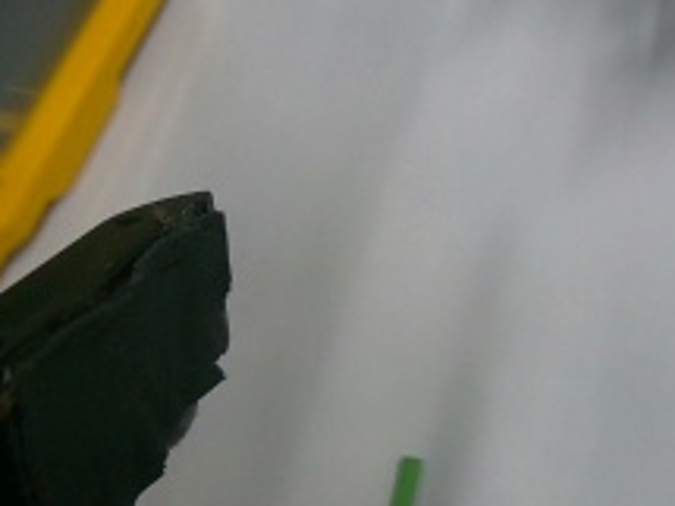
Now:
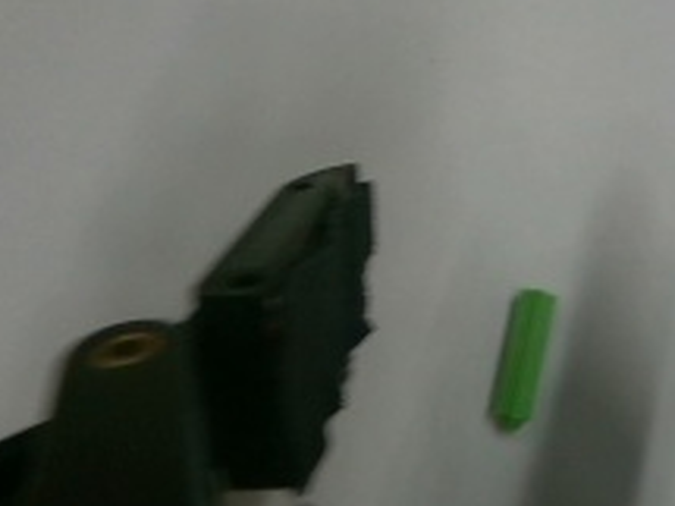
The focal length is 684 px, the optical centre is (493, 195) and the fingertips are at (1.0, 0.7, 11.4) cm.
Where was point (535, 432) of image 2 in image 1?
out of view
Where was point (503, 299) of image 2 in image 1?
[394, 460]
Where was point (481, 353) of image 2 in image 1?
[381, 493]
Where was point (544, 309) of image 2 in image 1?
[416, 467]
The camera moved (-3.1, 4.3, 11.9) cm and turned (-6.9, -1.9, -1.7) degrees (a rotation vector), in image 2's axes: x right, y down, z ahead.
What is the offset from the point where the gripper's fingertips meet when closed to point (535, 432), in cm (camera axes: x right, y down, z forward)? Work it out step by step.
Match in image 1: out of view, so can't triangulate
Depth ≈ 12.5 cm
Right of the camera = (x − centre x) × depth / focal length = (535 − 493) × 12.5 / 684 = 0.8 cm
Down from the camera = (y − centre y) × depth / focal length = (432 − 195) × 12.5 / 684 = 4.3 cm
From the fingertips = (right, down, depth) − fingertips = (0.8, 4.3, 12.5) − (1.0, 0.7, 11.4) = (-0.2, 3.6, 1.1) cm
Between the fingers? no
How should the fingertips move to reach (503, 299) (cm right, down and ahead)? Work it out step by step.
Match in image 1: (394, 460)
Lens distortion: small
Without the rotation = (394, 460) rotated by (6.9, 1.9, 1.7) degrees = (414, 366)
Shift in x = 414 − 503 = -89 px
Pixels from centre = 414 − 493 = -79 px
Depth = (focal length × move right − pixels from centre × move ahead) / shift = (684 × (-3.1) − (-79) × 11.9) / (-89) = (-2120.4 − (-940.1)) / (-89) = -1180.3 / (-89) = 13.3 cm
Right of the camera = (x − centre x) × depth / focal length = (503 − 493) × 13.3 / 684 = 0.2 cm
Down from the camera = (y − centre y) × depth / focal length = (299 − 195) × 13.3 / 684 = 2.0 cm
From the fingertips = (right, down, depth) − fingertips = (0.2, 2.0, 13.3) − (1.0, 0.7, 11.4) = (-0.8, 1.3, 1.9) cm
Between the fingers? no
